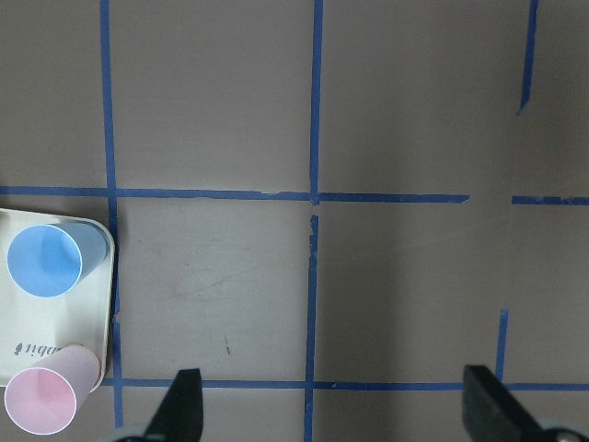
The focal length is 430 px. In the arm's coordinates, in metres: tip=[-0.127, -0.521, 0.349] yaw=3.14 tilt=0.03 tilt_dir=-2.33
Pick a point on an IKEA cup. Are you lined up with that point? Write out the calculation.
IKEA cup: at (51, 257)
Where the gripper would land: (303, 243)
Offset right in the image: about -0.289 m
Offset up in the image: about -0.006 m
Image right, in the arm's axes = (cos(yaw), sin(yaw)) = (cos(3.14), sin(3.14)) = (-1.000, 0.002)
Image up, in the arm's axes = (-sin(yaw), cos(yaw)) = (-0.002, -1.000)
Move = offset right * image right + offset up * image up = -0.289 * (-1.000, 0.002) + (-0.006) * (-0.002, -1.000) = (0.289, 0.005) m
Goal = tip + move = (-0.127, -0.521) + (0.289, 0.005) = (0.162, -0.516) m
Distance to move = sqrt(0.289^2 + 0.005^2) = 0.289 m
Lined up (within 0.02 m)? 0.289 >= 0.02, so no
